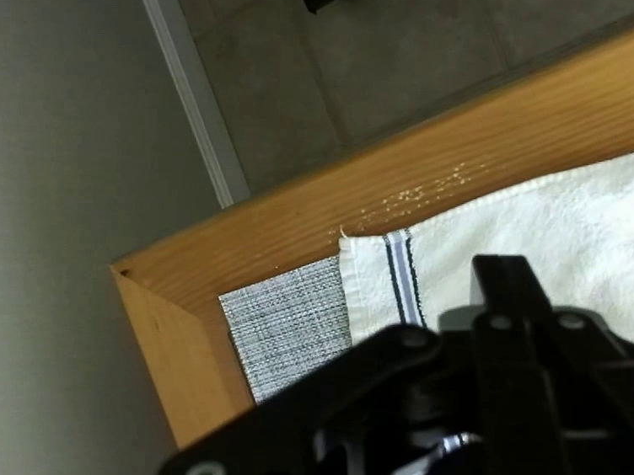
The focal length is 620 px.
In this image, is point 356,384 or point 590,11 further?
point 590,11

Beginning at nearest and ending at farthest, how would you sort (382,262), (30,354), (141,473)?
1. (382,262)
2. (30,354)
3. (141,473)

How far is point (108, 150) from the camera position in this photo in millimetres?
904

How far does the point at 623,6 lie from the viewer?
884mm

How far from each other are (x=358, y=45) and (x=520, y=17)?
0.909ft

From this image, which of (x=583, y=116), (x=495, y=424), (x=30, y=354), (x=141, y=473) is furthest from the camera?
(x=141, y=473)

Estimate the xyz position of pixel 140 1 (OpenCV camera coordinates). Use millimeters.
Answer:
(-298, -405, 1092)

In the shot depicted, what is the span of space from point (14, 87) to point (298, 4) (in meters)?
0.499

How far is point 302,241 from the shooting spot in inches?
16.70

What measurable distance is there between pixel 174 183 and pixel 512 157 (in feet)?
2.408

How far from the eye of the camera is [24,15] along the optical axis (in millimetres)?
852

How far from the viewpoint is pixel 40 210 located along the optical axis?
0.773m

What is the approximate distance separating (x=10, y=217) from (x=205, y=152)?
418 millimetres

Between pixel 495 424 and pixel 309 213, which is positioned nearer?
pixel 495 424

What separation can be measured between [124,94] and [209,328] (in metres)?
0.620

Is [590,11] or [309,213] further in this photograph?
[590,11]

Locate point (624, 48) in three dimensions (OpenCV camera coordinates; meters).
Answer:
(0.171, -0.106, 0.325)

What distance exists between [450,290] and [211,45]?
929mm

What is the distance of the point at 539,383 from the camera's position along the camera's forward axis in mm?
96

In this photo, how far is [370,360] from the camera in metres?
0.113

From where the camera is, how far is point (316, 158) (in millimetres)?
1131

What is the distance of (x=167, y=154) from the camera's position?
1.017 metres

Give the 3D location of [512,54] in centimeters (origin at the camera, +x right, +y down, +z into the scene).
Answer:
(31.5, -29.7, 96.2)
